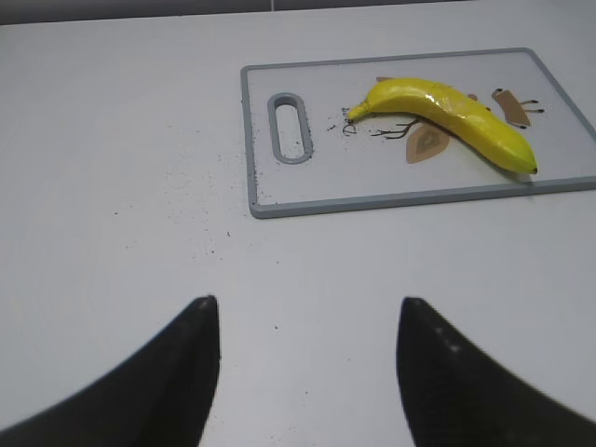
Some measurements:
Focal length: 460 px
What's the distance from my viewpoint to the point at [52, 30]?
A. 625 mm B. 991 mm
A.

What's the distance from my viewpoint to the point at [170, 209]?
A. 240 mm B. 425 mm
B.

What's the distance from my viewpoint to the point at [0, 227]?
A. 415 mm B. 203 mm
A.

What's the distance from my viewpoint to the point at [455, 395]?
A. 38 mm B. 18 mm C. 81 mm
C.

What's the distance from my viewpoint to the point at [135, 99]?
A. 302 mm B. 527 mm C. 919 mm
B.

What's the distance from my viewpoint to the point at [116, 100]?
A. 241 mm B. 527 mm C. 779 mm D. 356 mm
B.

